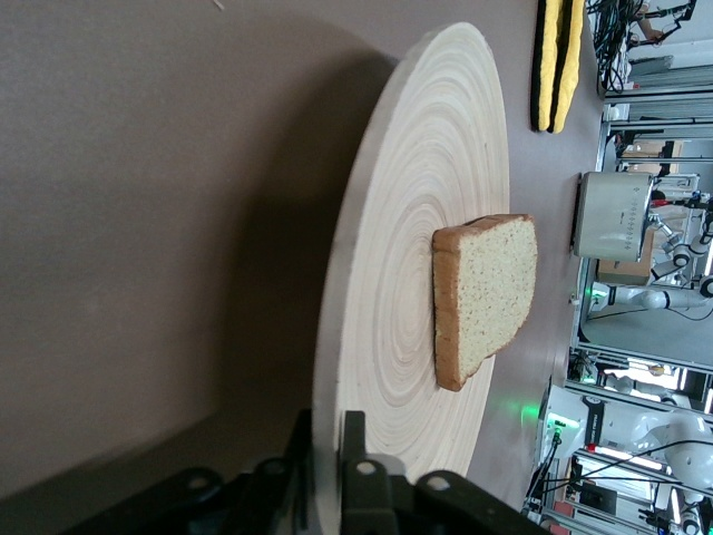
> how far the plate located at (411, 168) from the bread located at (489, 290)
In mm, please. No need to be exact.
The actual distance between the plate located at (411, 168) and the bread located at (489, 290) is close to 132mm.
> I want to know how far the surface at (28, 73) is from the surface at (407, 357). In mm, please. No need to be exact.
In the real scene, the surface at (28, 73) and the surface at (407, 357) are separated by 219mm, point to point.
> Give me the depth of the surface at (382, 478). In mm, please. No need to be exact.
The distance between the lens and the surface at (382, 478) is 114mm.
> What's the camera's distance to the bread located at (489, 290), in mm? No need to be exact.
The depth of the bread located at (489, 290) is 317mm.
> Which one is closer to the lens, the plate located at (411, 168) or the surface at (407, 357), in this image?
Of the plate located at (411, 168) and the surface at (407, 357), nearest the camera position is the plate located at (411, 168).
